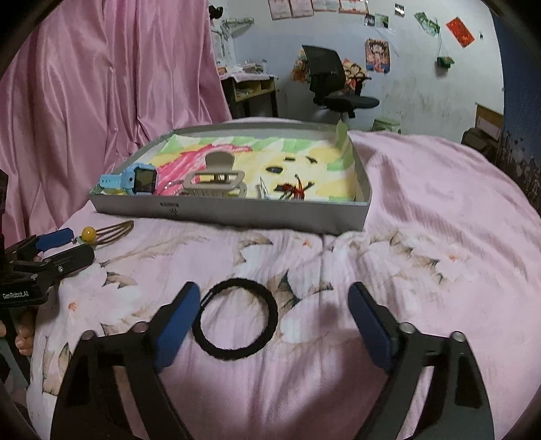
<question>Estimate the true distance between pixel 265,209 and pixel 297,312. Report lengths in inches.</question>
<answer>About 3.3 in</answer>
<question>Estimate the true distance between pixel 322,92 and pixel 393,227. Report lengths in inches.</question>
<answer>About 64.3 in</answer>
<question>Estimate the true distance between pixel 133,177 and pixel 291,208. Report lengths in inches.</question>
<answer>About 7.3 in</answer>
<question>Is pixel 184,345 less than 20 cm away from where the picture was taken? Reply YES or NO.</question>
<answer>YES</answer>
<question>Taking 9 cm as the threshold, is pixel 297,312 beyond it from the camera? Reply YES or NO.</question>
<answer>YES</answer>
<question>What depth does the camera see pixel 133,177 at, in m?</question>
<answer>About 0.197 m</answer>
